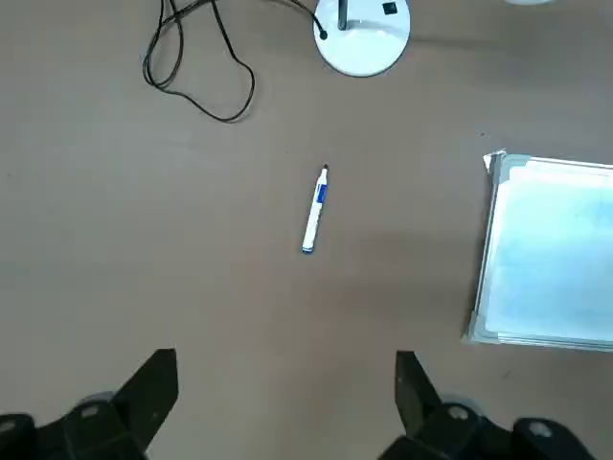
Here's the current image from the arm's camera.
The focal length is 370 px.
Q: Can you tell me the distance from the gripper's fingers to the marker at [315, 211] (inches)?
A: roughly 16.1 inches
